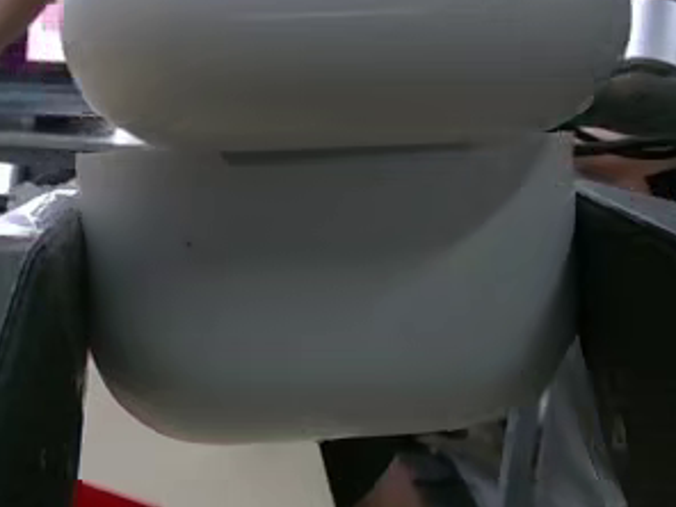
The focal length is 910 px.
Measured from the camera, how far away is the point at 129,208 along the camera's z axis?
89 mm

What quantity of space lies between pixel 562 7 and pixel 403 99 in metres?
0.016

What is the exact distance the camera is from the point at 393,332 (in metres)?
0.091

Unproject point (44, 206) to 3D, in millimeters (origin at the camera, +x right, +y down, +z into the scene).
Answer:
(-32, -5, 94)

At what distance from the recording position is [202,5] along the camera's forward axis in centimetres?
7.4

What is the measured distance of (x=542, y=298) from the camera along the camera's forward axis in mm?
93

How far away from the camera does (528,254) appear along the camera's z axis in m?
0.093

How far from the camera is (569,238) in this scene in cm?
9.6

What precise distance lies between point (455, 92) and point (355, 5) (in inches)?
0.48

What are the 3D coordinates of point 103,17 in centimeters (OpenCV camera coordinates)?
(-2.1, -2.1, 7.6)

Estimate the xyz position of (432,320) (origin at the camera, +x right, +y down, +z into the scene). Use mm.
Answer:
(9, 7, 92)

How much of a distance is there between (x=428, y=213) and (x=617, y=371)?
0.023 meters

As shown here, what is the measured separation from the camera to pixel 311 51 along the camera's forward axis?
0.076 meters

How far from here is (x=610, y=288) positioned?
3.60 inches

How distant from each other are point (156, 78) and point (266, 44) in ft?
0.033

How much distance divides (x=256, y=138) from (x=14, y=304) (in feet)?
0.087

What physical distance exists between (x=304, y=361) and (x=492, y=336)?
0.061 feet

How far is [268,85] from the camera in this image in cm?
7.8
